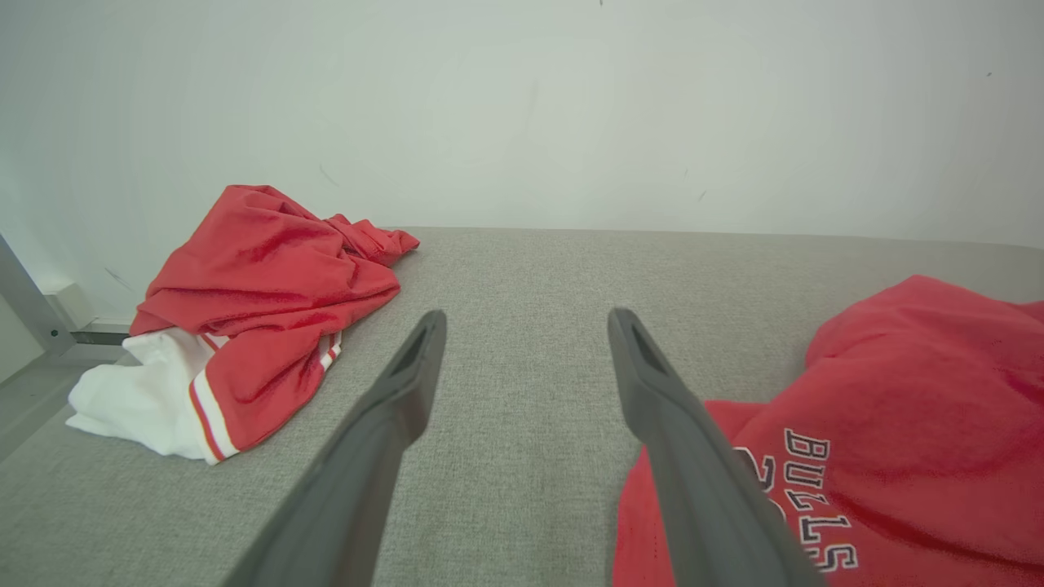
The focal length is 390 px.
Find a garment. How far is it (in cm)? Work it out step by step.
Location: (277, 274)
Edge pixels: (144, 443), (328, 219)
Span in pixels = sqrt((328 - 144)^2 + (443 - 219)^2) = 290 px
Actual span: about 19.4 cm
Distance from the camera = focal length * actual span / span in pixels = 390 * 19.4 / 290 = 26.1 cm
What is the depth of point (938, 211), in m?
0.618
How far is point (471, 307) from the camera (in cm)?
31.3
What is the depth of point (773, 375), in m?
0.250
